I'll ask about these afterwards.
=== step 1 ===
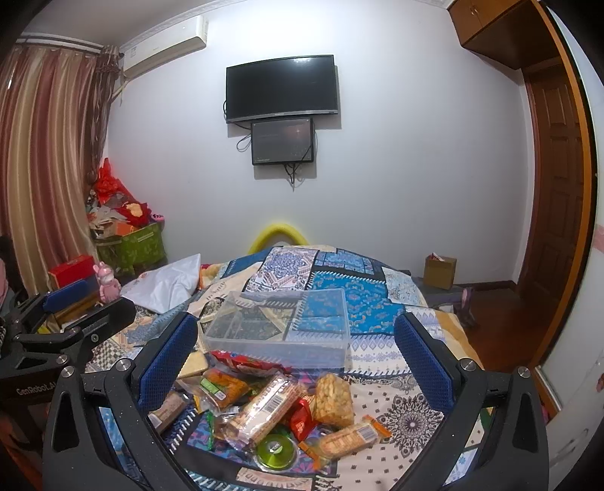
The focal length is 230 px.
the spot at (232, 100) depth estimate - 4 ft
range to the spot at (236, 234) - 5 ft
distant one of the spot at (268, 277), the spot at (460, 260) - the spot at (460, 260)
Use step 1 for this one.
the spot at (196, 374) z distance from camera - 1 ft
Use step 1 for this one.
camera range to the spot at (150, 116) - 5 ft
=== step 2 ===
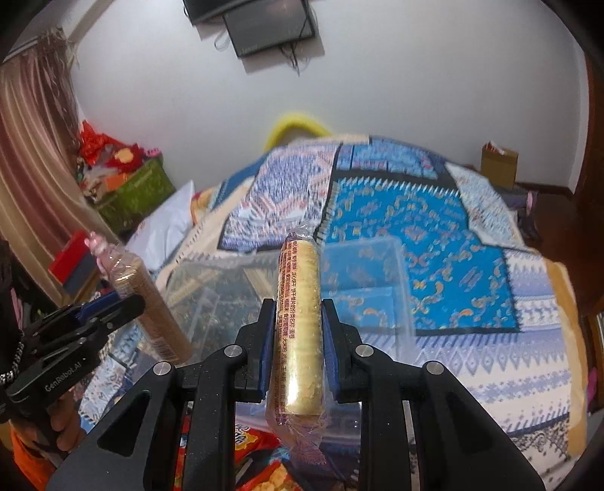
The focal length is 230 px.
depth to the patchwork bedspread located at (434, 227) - 1 ft
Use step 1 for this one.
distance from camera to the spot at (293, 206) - 5 ft
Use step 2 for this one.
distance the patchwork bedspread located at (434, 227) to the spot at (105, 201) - 6 ft
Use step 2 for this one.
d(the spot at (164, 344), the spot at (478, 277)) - 1 ft
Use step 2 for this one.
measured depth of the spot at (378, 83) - 3 ft
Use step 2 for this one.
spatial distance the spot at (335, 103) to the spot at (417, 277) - 4 ft
